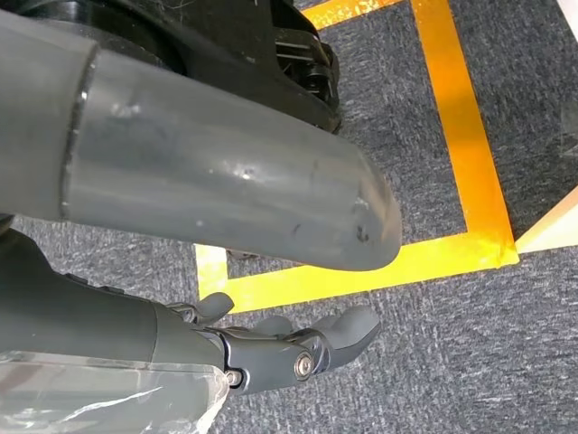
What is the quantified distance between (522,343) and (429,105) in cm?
44.4

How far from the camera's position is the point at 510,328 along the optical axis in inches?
24.31

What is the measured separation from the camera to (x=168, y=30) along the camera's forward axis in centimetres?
19.7

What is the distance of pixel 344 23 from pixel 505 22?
31.5 centimetres

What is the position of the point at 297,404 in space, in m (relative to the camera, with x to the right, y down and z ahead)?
(0.015, 0.331, 0.680)

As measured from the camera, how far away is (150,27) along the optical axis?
0.191 meters

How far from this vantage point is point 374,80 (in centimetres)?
80.6

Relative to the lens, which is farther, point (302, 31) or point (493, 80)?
point (493, 80)

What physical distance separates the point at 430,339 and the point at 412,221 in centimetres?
20.5

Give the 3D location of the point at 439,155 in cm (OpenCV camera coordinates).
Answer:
(27.5, -11.3, 72.5)

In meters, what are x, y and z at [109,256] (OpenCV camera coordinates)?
(-0.416, 0.091, 0.883)

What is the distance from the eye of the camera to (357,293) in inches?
27.61

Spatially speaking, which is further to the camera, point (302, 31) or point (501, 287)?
point (501, 287)

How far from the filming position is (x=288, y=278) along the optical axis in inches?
29.44

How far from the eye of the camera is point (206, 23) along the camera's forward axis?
216 millimetres

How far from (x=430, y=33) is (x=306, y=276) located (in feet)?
1.787

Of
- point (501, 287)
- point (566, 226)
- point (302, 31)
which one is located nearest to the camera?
point (302, 31)

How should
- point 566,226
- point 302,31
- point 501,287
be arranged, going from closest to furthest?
1. point 302,31
2. point 566,226
3. point 501,287

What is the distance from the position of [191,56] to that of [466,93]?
664 millimetres

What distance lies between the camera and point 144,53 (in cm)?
18.8

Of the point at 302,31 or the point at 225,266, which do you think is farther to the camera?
the point at 225,266

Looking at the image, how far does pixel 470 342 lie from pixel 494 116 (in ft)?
1.308

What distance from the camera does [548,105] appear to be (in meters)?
0.689
